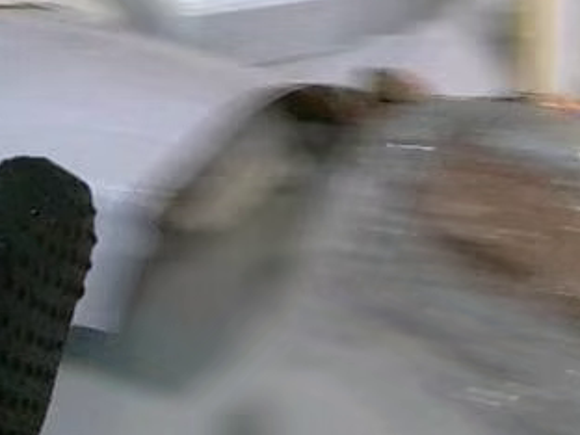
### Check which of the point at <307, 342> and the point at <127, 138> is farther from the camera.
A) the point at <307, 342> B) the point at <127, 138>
A

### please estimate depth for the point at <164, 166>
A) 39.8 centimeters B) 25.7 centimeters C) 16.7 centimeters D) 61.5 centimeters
C

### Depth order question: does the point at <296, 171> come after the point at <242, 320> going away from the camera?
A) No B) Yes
B

